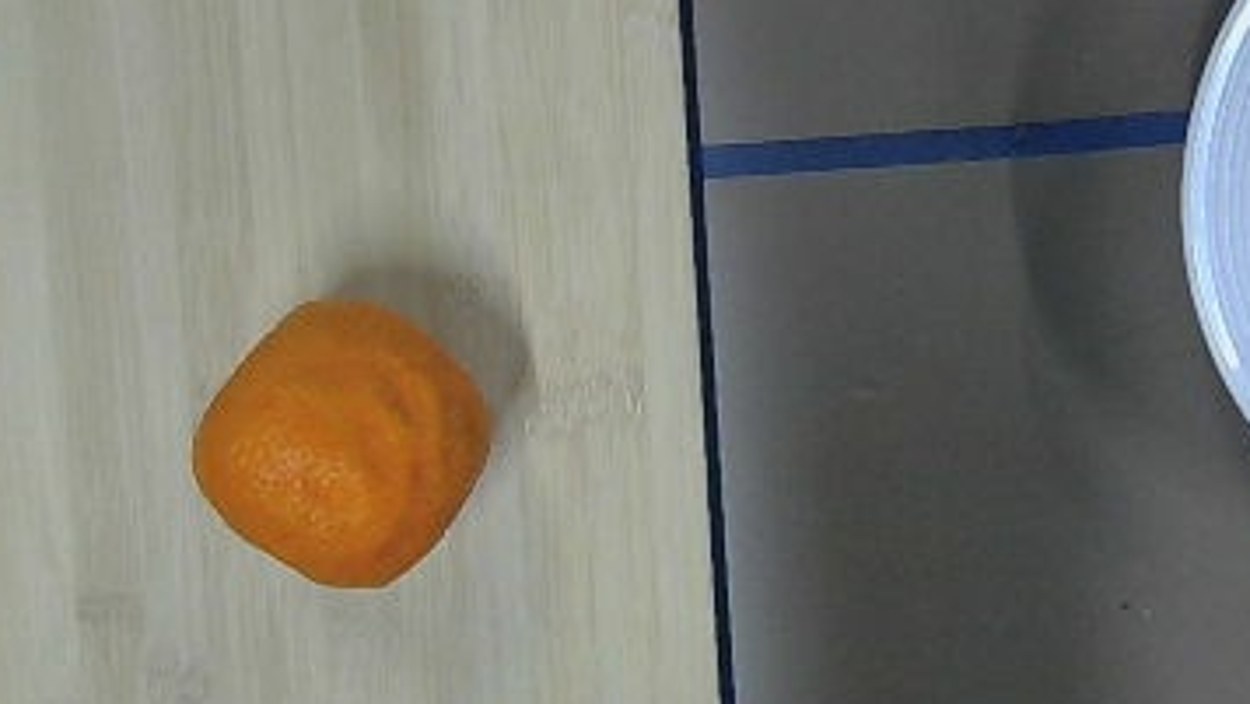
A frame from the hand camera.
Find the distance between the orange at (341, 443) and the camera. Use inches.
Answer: 16.9 in.
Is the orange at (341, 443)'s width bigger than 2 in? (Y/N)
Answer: Y.
